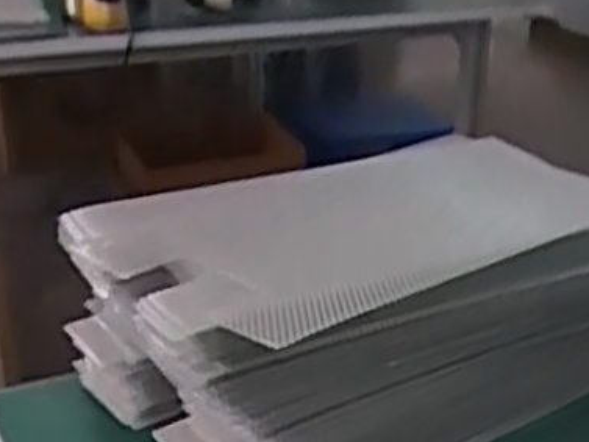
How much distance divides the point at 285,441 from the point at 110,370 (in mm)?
166

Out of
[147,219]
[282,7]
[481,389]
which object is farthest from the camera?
[282,7]

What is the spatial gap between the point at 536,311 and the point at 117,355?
0.261 metres

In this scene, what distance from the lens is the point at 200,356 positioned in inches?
20.74

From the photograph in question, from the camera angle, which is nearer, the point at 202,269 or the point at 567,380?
the point at 202,269

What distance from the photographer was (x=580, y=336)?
0.662 meters

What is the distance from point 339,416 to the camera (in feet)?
1.843

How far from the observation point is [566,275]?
2.063ft

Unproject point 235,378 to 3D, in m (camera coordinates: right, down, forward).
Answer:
(-0.030, 0.080, 0.534)

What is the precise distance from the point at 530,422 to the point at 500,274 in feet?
0.401

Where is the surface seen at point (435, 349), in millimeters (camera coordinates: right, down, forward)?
(81, 74, 595)

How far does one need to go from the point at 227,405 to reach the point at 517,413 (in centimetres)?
22.8

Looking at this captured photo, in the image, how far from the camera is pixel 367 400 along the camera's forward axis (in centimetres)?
57.7

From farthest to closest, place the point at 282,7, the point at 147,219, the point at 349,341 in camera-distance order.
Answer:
the point at 282,7 > the point at 147,219 > the point at 349,341

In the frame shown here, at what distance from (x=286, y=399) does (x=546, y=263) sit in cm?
18.5

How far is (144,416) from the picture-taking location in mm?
668

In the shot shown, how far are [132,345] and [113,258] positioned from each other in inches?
2.17

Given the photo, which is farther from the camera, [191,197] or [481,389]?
[191,197]

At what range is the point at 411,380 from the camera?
59.1 cm

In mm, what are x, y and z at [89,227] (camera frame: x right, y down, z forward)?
(-135, 4, 705)

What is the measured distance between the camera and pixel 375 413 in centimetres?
57.8

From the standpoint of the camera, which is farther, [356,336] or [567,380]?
[567,380]

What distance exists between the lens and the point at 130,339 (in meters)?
0.643
